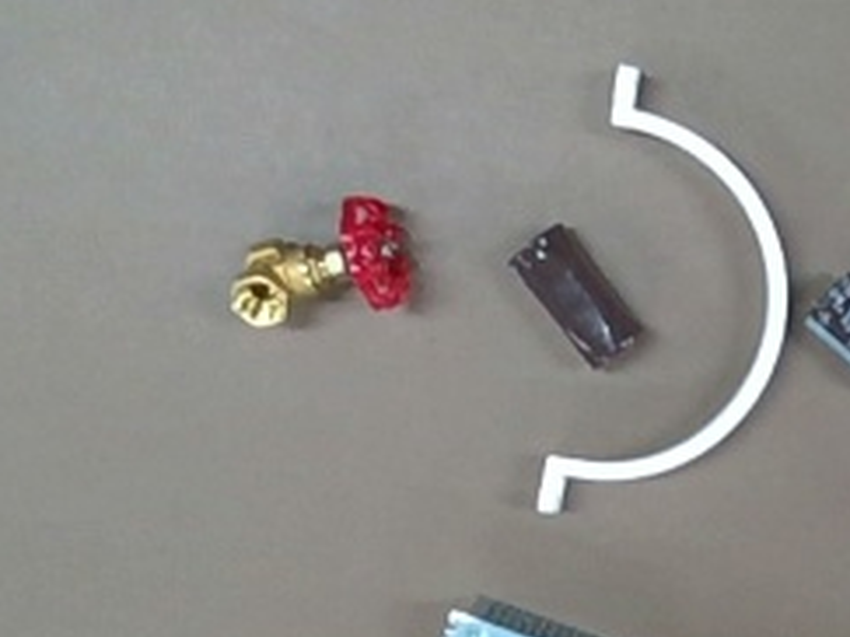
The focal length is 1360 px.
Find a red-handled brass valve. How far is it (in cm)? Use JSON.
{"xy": [372, 253], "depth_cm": 57.8}
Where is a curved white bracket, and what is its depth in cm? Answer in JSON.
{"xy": [627, 113], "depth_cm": 58.3}
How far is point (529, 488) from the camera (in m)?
0.630
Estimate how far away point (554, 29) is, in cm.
60.0
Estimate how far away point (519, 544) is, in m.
0.634
